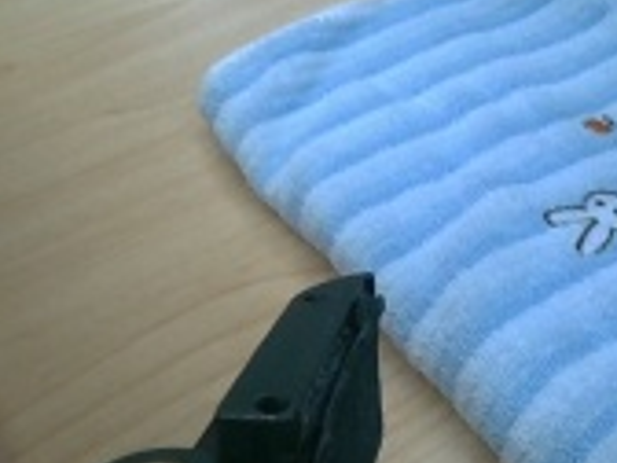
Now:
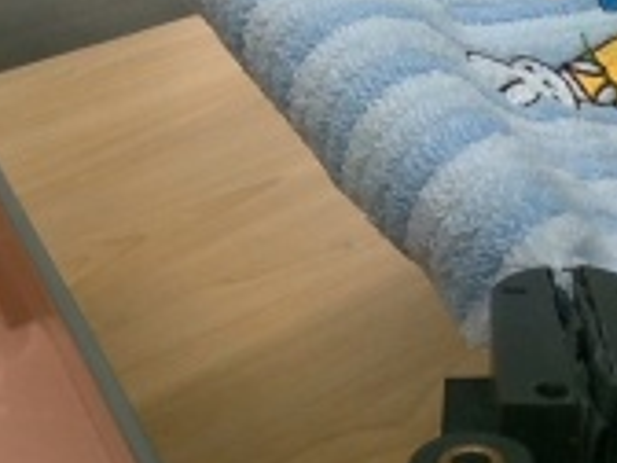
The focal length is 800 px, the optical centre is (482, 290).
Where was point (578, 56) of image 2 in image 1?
moved
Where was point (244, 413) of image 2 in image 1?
[124, 262]
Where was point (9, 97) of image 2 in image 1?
out of view
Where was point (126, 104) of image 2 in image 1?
out of view
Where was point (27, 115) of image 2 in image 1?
out of view
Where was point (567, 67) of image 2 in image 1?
moved
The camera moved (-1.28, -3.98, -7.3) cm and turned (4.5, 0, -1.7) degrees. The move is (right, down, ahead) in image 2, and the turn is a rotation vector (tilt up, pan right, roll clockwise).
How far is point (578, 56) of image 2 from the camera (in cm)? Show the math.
Match in image 1: it moved, so can't triangulate
Depth ~ 19.2 cm
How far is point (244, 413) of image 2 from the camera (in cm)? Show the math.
Match in image 1: (124, 262)
Lens distortion: small
Corrected for the turn = (124, 262) rotated by (-4.5, 0, 1.7) degrees = (124, 314)
Shift in x = 124 - 244 = -120 px
Pixels from centre = 124 - 482 = -358 px
Depth = (focal length * move right - pixels from centre * move ahead) / shift = (800 * (-1.28) - (-358) * (-7.3)) / (-120) = (-1024 - 2613.4) / (-120) = -3637.4 / (-120) = 30.3 cm
